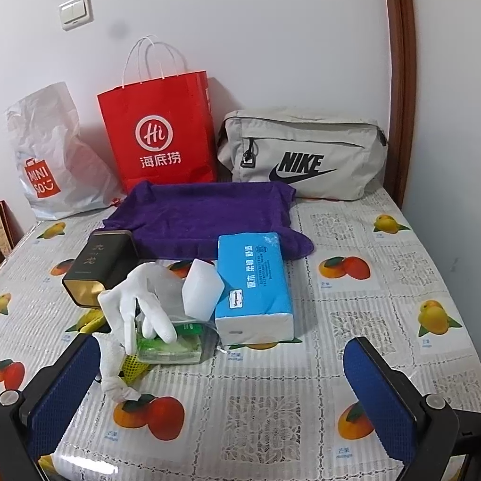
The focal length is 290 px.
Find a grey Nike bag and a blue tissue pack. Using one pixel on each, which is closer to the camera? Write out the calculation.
Grey Nike bag: at (302, 155), depth ≈ 54.9 cm
Blue tissue pack: at (252, 285), depth ≈ 33.7 cm
Depths: 33.7 < 54.9
Closer: blue tissue pack
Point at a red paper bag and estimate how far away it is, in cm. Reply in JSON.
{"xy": [161, 132], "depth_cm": 58.2}
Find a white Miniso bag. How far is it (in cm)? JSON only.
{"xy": [50, 169], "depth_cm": 54.4}
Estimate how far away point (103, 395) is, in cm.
30.0
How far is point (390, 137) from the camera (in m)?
0.647
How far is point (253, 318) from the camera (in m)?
0.312
